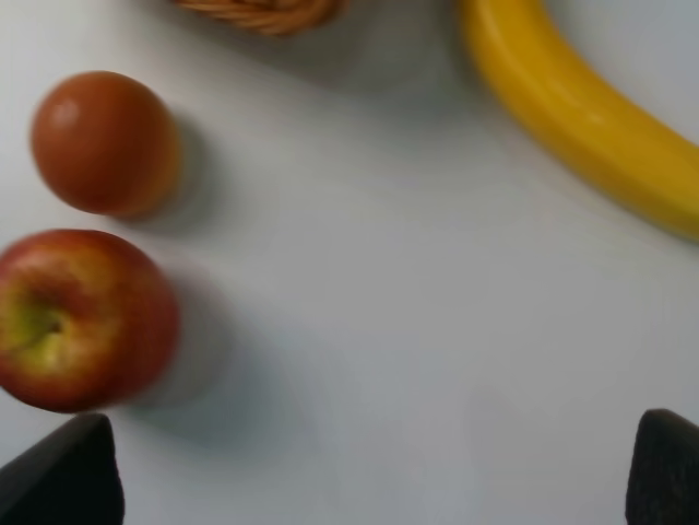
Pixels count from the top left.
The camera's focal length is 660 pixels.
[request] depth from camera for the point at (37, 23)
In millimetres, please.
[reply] 347 mm.
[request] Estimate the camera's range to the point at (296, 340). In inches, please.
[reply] 12.9 in.
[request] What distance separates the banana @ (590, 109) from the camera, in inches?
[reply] 11.5 in.
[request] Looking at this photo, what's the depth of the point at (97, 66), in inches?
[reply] 13.5 in.
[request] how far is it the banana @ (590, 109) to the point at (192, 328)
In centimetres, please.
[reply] 21.3 cm.
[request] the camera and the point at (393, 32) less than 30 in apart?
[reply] Yes.
